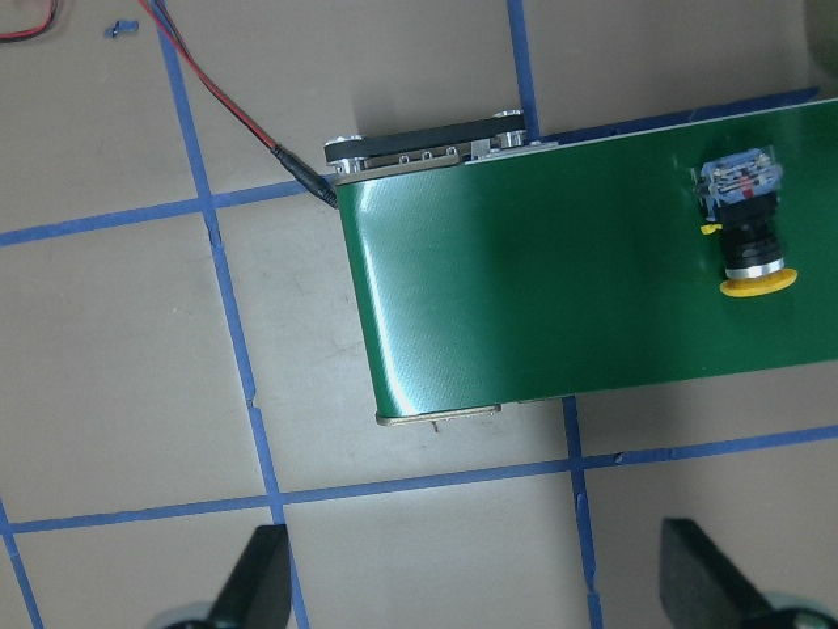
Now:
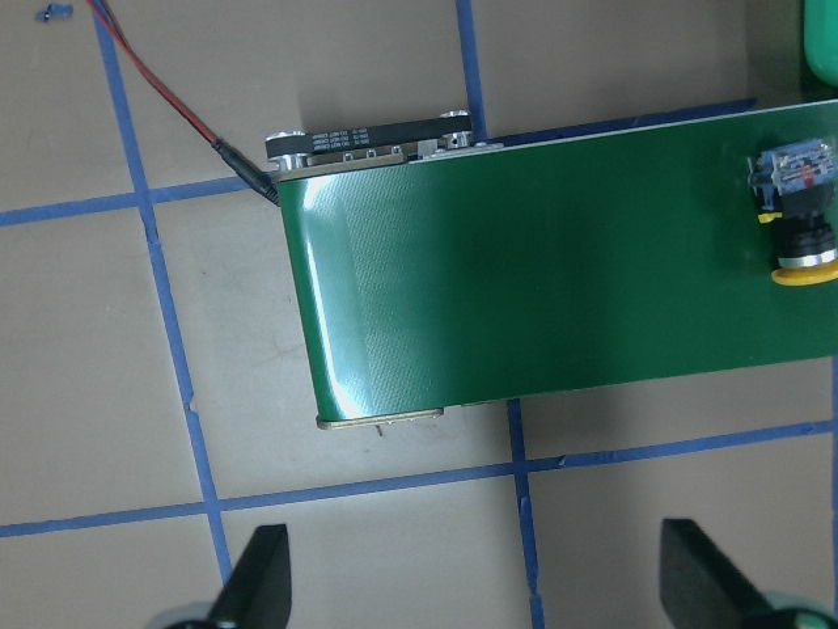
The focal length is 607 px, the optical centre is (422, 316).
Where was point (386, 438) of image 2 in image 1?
[442, 434]
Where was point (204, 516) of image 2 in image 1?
[267, 509]
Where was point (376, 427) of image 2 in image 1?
[432, 424]
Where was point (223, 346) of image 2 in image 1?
[283, 345]
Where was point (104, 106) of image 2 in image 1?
[169, 117]
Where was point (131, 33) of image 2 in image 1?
[194, 46]
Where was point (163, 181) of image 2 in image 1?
[225, 187]
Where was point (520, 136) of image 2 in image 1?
[573, 134]
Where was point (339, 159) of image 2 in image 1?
[396, 161]
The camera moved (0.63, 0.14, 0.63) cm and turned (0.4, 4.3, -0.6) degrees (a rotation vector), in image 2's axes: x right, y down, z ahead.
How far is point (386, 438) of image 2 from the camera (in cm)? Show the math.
Match in image 1: (442, 434)
Lens distortion: small
Corrected for the turn = (442, 434) rotated by (-0.4, -4.3, 0.6) degrees = (395, 438)
Parallax in x = 395 - 386 = 9 px, too small to triangulate
Depth by eye ≈ 46.1 cm
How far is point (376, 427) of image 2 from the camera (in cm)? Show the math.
Match in image 1: (432, 424)
Lens distortion: small
Corrected for the turn = (432, 424) rotated by (-0.4, -4.3, 0.6) degrees = (385, 428)
Parallax in x = 385 - 376 = 9 px, too small to triangulate
Depth by eye ≈ 46.0 cm
